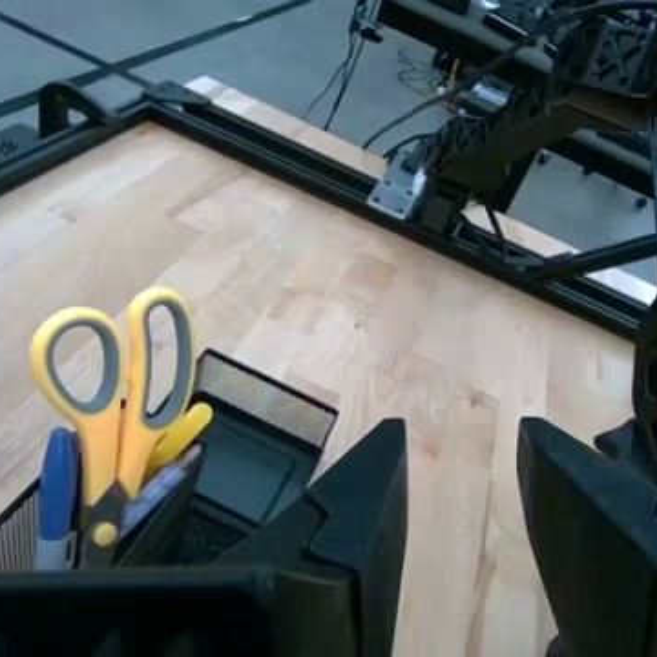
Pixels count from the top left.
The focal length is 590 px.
How much must you move, and which ways, to put your fingers on the blue pen? Reply in plain English.
Answer: Approximately 152 mm to the left, 79 mm down and 111 mm forward.
Would the yellow-handled scissors remain out ahead of the end effector after it moves 300 mm forward? Yes or no?
Answer: No.
The yellow-handled scissors, left of the hand or right of it? Reply in plain English.
Answer: Left, as far as I can tell.
